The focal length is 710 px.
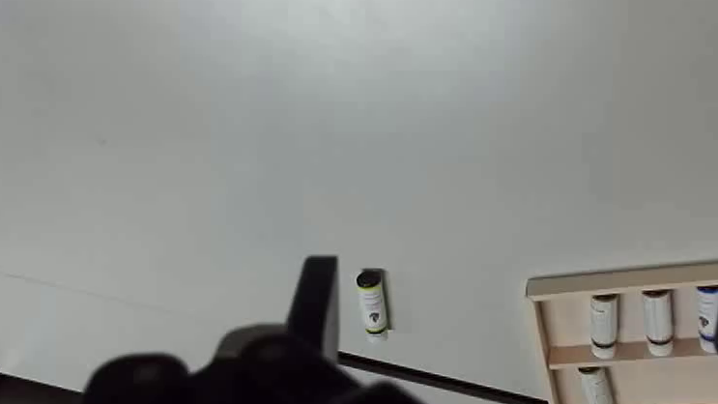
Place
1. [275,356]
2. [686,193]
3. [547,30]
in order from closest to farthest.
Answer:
[275,356], [547,30], [686,193]

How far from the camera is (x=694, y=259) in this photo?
605mm

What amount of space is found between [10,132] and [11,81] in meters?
0.058

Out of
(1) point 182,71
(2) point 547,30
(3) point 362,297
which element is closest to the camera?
(2) point 547,30

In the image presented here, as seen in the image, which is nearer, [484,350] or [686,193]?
[686,193]

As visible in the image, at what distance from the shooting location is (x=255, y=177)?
67.4 centimetres

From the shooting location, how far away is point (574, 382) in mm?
699

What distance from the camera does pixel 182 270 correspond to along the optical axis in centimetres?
76.3

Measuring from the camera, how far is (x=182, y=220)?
2.376 ft

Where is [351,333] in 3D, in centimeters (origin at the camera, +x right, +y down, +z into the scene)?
(-0.8, 14.1, 75.5)

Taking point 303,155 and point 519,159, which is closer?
point 519,159

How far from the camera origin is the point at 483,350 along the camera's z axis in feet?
2.369

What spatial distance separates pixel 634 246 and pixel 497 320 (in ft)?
0.509

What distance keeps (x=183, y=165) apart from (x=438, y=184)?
0.804 feet

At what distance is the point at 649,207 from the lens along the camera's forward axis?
1.932 ft

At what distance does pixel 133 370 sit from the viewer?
0.108m

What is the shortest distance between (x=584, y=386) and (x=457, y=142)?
285mm

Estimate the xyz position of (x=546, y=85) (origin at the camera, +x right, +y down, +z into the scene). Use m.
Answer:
(0.149, -0.092, 0.555)

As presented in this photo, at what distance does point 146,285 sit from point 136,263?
0.100 feet

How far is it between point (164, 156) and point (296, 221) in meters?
0.139

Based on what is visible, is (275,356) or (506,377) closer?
(275,356)

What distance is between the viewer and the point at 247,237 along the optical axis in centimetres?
71.6

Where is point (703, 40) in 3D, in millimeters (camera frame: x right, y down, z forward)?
(253, -119, 508)
